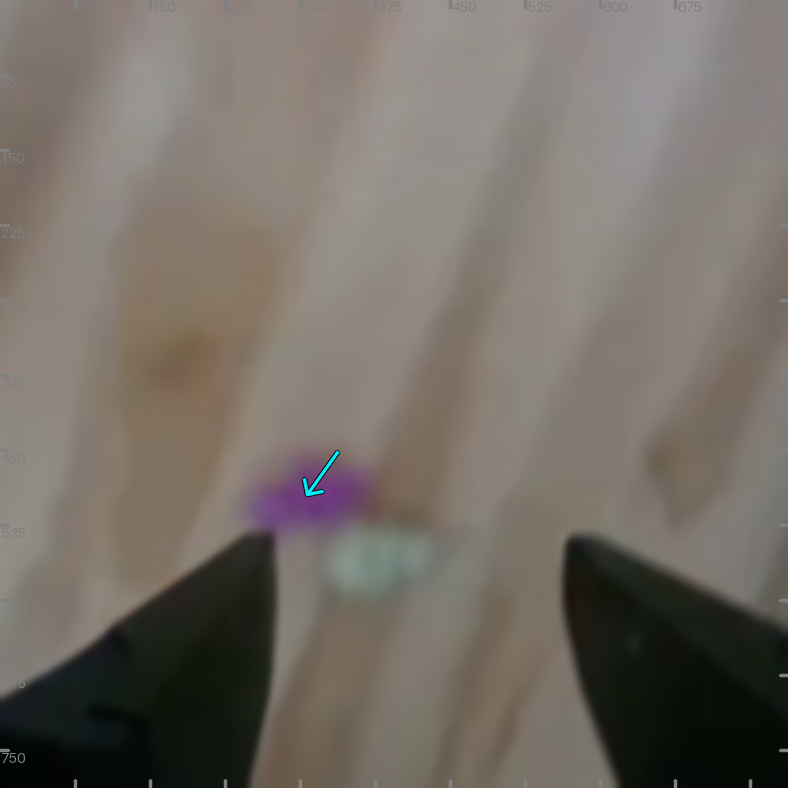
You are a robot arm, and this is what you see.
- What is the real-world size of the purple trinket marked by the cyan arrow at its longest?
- 3.7 cm
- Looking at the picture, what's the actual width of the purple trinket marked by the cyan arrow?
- 2.3 cm
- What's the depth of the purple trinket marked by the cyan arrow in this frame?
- 22.5 cm
